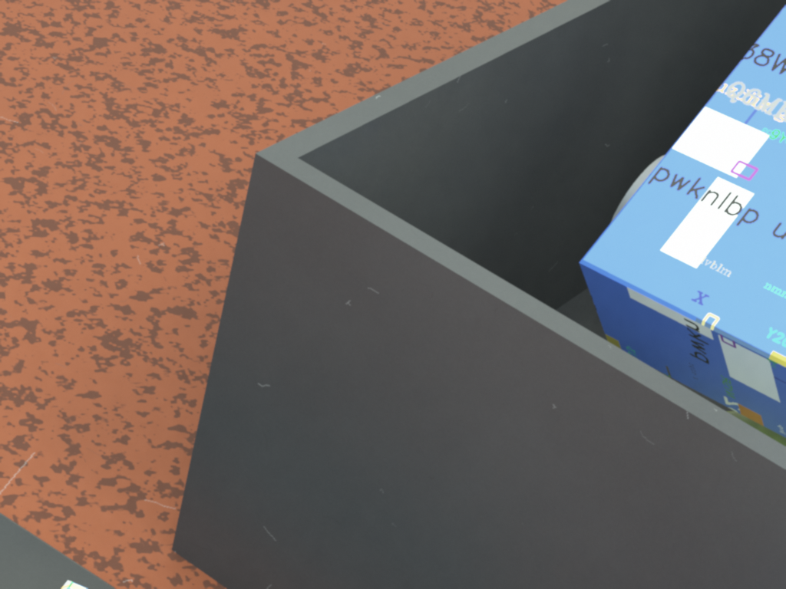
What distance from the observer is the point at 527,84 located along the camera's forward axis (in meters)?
0.584

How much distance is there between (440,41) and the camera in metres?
0.821

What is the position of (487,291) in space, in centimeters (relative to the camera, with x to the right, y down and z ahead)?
(2.0, -0.1, 47.3)

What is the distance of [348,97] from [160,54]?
2.61 inches

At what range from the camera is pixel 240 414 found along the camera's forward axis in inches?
20.94

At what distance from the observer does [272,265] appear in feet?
1.666

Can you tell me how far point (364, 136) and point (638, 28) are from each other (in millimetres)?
135

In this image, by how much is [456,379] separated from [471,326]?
1.5 cm

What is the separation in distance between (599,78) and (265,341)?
15.4 cm

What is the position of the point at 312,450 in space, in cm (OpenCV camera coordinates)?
(-1.9, 3.7, 52.2)

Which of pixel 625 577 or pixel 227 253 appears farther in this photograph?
pixel 227 253

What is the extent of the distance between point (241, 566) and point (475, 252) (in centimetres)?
11.6

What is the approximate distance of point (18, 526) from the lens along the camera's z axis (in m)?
0.548

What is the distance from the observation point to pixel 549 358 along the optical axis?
1.540ft

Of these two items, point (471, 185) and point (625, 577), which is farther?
point (471, 185)

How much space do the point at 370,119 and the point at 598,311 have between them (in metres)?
0.074

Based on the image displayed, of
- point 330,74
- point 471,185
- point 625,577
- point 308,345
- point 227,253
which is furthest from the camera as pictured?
point 330,74

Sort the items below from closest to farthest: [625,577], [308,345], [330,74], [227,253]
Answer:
[625,577], [308,345], [227,253], [330,74]

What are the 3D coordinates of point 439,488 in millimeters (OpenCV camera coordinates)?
(10, 44, 502)

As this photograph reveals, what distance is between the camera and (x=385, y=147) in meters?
0.534

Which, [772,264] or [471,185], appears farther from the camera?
[471,185]

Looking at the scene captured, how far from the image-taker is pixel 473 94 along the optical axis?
0.560m

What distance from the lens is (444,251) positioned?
1.582 feet
